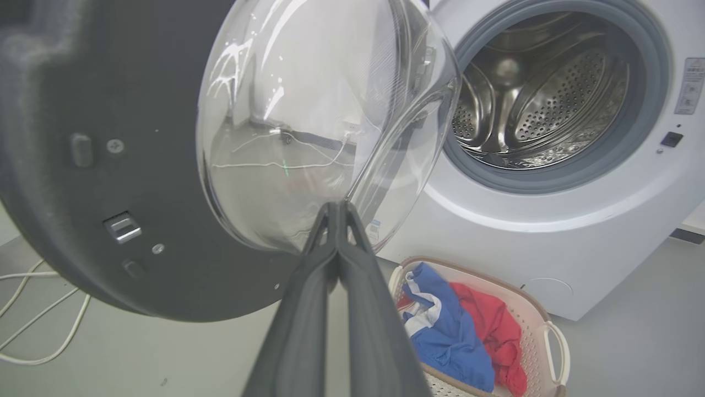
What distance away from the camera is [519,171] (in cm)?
53.4

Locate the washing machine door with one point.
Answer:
[110,99]

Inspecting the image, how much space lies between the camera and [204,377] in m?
0.497

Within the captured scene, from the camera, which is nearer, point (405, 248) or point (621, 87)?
point (621, 87)

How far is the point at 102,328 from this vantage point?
54.7 cm

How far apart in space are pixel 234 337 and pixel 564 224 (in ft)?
2.327

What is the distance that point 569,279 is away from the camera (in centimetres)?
57.3

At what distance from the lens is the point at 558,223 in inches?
20.70

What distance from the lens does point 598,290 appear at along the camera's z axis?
1.850 ft

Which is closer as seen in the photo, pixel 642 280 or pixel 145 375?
pixel 145 375

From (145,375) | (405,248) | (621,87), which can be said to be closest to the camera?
(621,87)

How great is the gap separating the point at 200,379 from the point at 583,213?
79.3cm

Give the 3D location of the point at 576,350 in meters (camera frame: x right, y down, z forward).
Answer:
(0.529, 0.371, 0.599)

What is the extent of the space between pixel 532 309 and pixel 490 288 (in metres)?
0.082

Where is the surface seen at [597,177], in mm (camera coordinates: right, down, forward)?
(444, -25, 465)

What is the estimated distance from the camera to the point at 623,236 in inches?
18.97

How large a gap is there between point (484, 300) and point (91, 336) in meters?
0.810

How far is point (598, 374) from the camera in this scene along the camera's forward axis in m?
0.556
